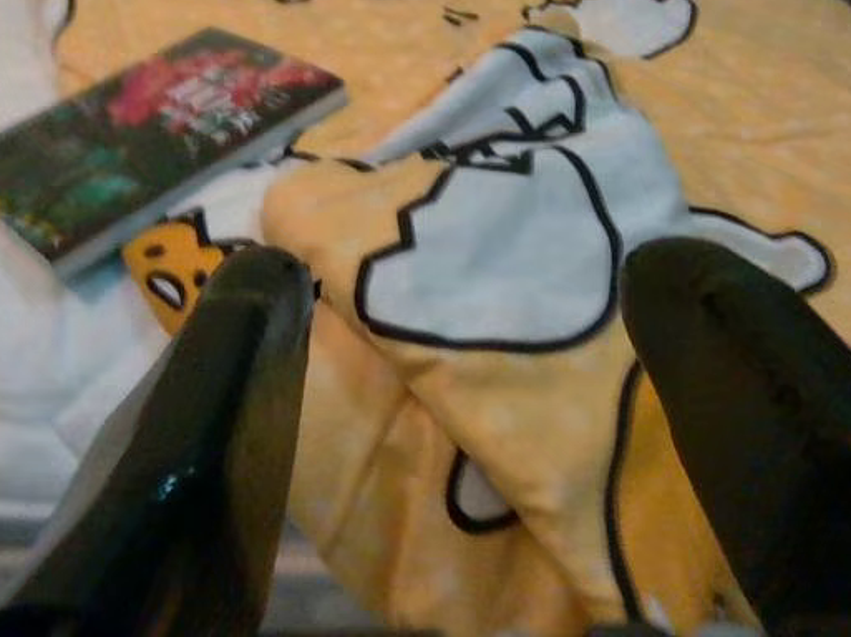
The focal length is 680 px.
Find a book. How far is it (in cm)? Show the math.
Position in the image: (88, 171)
Edge pixels: (2, 221), (310, 65)
Size in the image = √((310 − 2)² + (221 − 65)²) = 345 px
Actual size ≈ 19.6 cm
Distance = focal length × actual size ÷ size in the image = 680 × 19.6 ÷ 345 = 38.6 cm
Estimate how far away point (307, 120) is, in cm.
40.2
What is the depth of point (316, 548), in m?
0.272
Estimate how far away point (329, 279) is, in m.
0.274
